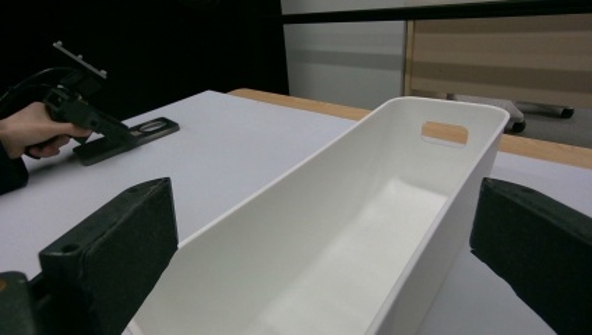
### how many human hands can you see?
Just one

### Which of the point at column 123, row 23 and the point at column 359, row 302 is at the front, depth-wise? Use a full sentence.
For the point at column 123, row 23 versus the point at column 359, row 302, closer to the camera is the point at column 359, row 302.

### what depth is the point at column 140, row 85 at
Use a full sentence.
The camera's distance to the point at column 140, row 85 comes out to 109.7 cm.

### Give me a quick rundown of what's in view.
A long white open container sits on a white-topped table with a wood-colored edge, with dark gripper jaws on either side of the view. At the left, a hand is holding a black handheld device with a flat base. The background has a black area on the left and lighter panels on the right.

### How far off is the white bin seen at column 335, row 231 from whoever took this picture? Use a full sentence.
The distance between the lens and the white bin seen at column 335, row 231 is 26.2 cm.

